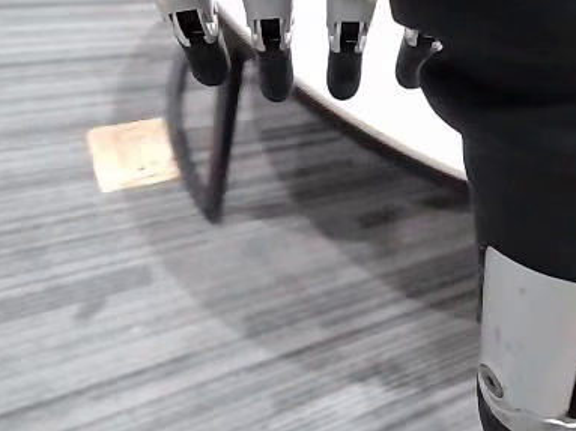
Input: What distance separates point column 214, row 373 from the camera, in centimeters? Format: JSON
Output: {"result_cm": 56}
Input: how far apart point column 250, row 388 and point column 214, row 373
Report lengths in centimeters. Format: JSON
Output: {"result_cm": 5}
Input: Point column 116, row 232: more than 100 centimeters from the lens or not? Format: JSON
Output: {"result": false}
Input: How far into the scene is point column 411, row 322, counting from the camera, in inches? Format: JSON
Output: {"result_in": 25}
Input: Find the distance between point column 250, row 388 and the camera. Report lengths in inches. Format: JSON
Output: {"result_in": 22}
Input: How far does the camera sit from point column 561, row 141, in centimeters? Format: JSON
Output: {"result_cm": 6}
